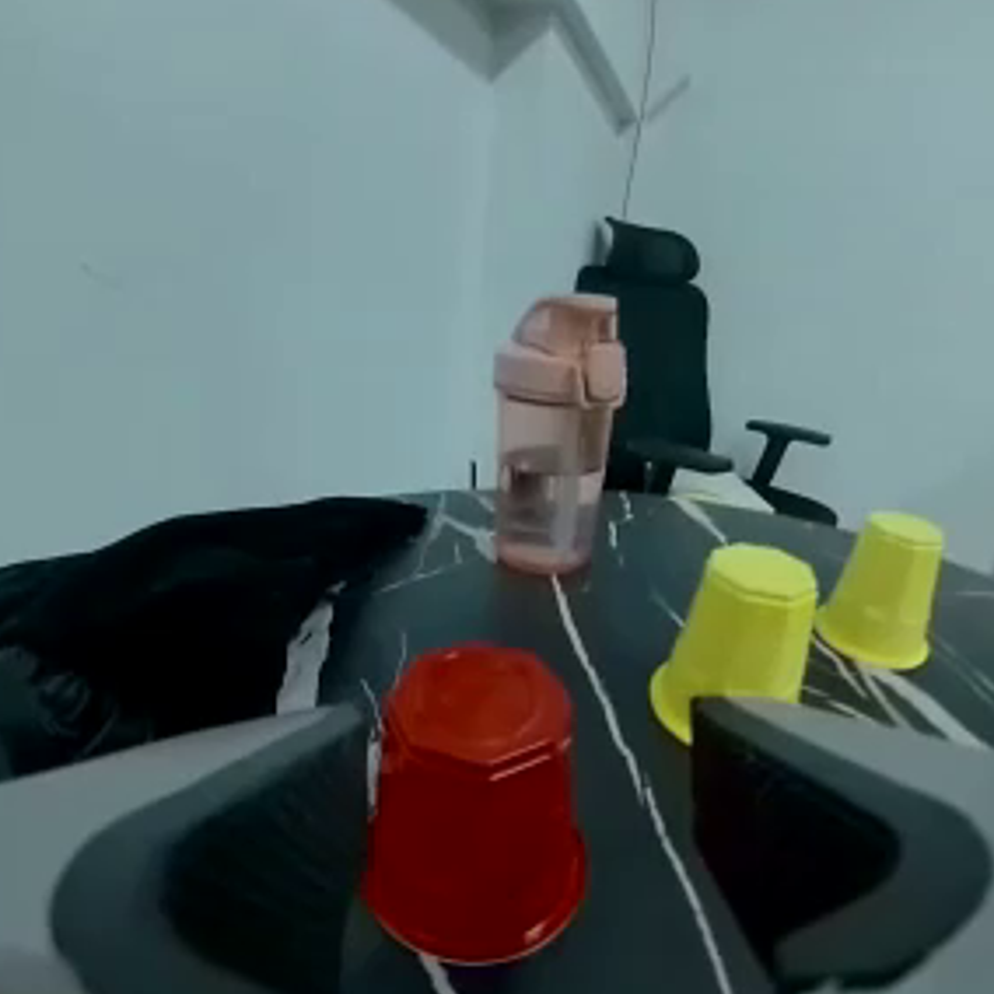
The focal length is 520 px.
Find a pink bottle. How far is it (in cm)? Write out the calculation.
Location: (558, 376)
Edges: (502, 434), (607, 434)
Size in the image = 607 - 502 = 105 px
Real size ≈ 6.8 cm
Depth = focal length * real size / size in the image = 520 * 6.8 / 105 = 33.7 cm
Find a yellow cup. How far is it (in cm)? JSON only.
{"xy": [743, 645], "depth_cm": 19.4}
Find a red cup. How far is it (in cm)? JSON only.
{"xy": [474, 831], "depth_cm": 11.0}
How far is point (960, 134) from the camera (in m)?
1.13
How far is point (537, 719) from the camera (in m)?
0.13
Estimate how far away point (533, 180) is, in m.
0.93
